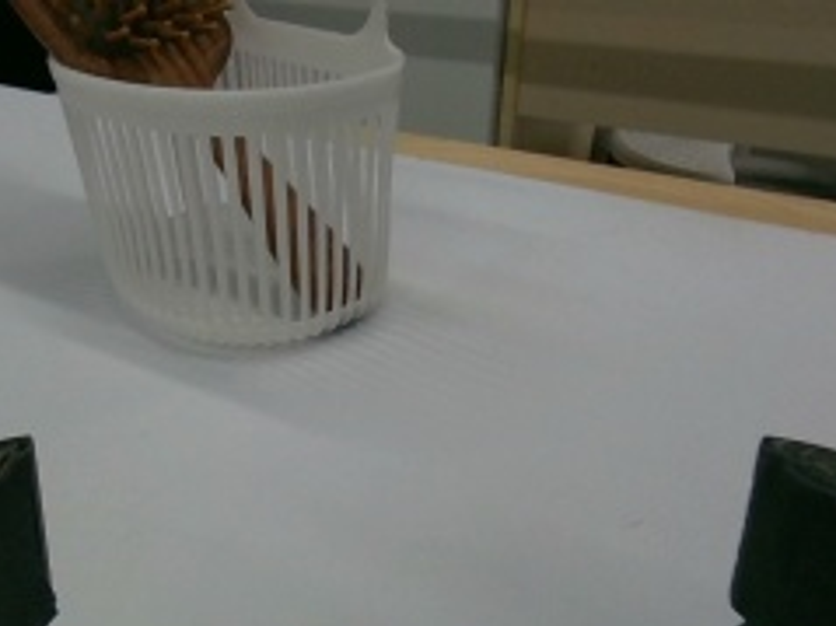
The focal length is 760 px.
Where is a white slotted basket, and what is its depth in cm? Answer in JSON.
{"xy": [236, 173], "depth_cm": 24.2}
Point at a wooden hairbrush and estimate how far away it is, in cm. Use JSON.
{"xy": [145, 43], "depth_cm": 27.3}
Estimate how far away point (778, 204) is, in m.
0.405
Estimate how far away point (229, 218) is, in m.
0.252
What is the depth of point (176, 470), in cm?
23.6
